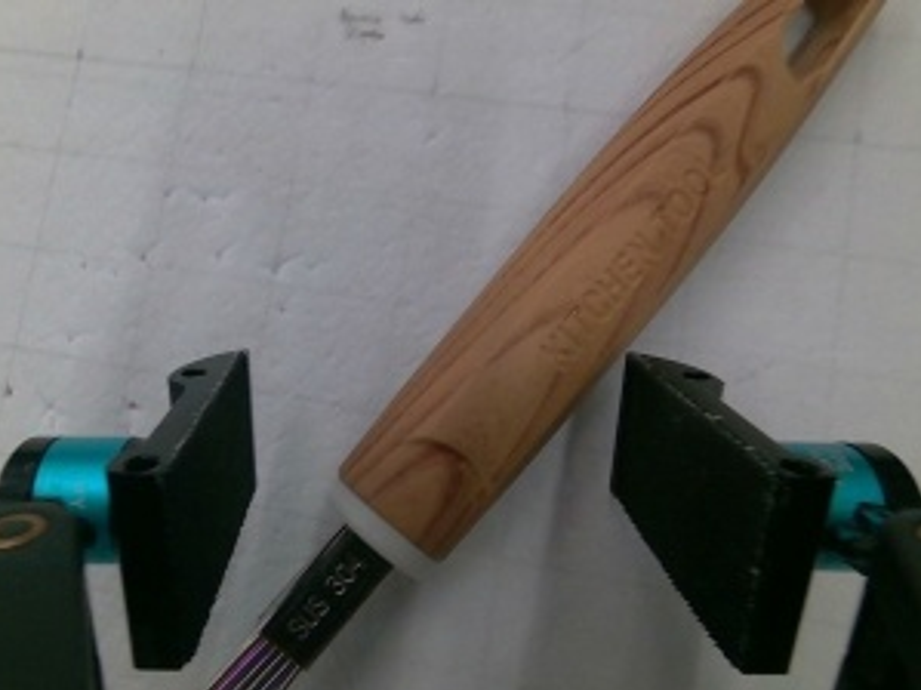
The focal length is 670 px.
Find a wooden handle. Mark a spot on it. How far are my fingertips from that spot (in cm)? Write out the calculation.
Where the fingertips would meet: at (430, 414), depth ≈ 11.4 cm
Wooden handle: at (592, 272), depth ≈ 9.5 cm
Ahead = object depth - fingertip depth = 9.5 - 11.4 = -1.9 cm
Right of the fingertips ≈ 2.2 cm
Down from the fingertips ≈ -2.1 cm
Distance = √(ahead² + right² + down²) = √((-1.9)² + 2.2² + (-2.1)²) = 3.6 cm
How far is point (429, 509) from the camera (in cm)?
9.3
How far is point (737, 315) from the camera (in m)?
0.11
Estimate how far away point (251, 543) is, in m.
0.12
